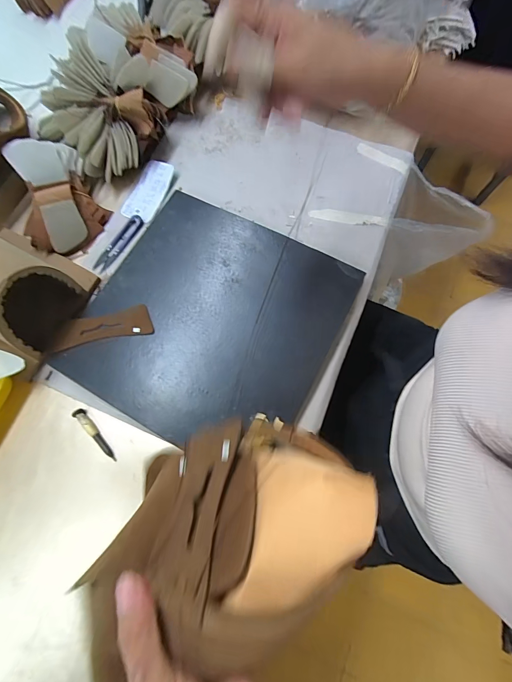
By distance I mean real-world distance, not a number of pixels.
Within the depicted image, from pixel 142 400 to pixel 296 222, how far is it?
1.069 ft

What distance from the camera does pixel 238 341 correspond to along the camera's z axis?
0.43m

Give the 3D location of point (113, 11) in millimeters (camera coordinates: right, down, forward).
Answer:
(-233, -542, 526)

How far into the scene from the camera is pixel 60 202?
455 millimetres

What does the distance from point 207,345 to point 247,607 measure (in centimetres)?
27.9

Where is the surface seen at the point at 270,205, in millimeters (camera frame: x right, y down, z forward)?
(23, -208, 499)

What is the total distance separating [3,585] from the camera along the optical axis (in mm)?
397

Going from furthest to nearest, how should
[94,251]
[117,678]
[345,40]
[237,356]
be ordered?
[94,251] > [237,356] > [345,40] > [117,678]

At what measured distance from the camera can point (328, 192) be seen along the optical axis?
491mm

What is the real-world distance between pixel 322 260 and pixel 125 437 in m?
0.34

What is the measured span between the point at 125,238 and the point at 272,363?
0.29m

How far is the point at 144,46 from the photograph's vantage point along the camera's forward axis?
0.48 metres

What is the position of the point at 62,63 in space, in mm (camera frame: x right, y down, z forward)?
(-271, -391, 456)

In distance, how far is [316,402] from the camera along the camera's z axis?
424mm

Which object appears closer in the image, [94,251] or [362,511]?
[362,511]

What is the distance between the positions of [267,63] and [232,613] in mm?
365

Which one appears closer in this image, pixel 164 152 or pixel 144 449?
pixel 144 449

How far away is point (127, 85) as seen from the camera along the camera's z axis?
499mm

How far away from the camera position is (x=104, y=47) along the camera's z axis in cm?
48.2

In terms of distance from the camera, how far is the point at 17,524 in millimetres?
416

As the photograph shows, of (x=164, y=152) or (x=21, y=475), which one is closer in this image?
(x=21, y=475)

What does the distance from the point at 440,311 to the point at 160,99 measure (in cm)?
104.8

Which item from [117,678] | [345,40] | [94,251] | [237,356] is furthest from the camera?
[94,251]
